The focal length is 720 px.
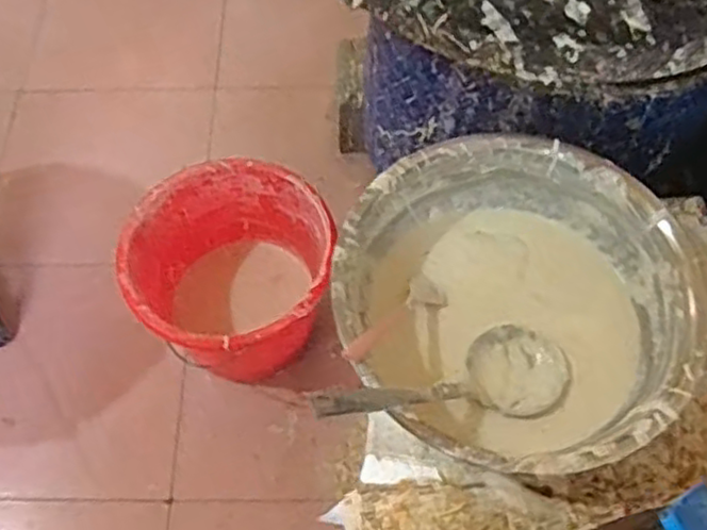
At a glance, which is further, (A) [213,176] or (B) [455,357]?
(A) [213,176]

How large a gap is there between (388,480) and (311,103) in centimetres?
116.6

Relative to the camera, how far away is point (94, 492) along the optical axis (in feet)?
4.419

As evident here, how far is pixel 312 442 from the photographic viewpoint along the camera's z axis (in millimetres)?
1378

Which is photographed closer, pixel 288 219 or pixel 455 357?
pixel 455 357

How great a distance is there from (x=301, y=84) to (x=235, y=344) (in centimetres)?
85.7

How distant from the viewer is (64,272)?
155.5cm

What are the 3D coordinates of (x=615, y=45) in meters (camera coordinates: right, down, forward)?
(0.286, -0.240, 0.799)

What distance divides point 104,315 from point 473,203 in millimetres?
911

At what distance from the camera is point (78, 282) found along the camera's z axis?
154.3cm

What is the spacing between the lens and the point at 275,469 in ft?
4.479

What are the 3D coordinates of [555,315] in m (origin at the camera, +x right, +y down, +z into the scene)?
(0.258, 0.065, 0.933)

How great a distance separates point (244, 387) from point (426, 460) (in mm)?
691

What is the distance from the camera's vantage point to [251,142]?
1.785 meters

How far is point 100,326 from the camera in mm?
1493

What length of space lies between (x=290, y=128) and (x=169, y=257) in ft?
1.724

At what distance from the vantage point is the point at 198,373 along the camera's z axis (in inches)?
56.24

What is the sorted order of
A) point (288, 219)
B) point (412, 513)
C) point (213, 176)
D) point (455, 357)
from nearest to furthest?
point (412, 513), point (455, 357), point (213, 176), point (288, 219)

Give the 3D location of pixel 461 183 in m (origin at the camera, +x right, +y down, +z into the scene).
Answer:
(0.134, -0.101, 0.904)

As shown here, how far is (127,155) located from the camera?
1.747m

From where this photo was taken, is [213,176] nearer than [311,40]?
Yes

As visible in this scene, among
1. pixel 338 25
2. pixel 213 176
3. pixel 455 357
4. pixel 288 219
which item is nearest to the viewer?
pixel 455 357

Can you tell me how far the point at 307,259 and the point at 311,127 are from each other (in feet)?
1.375
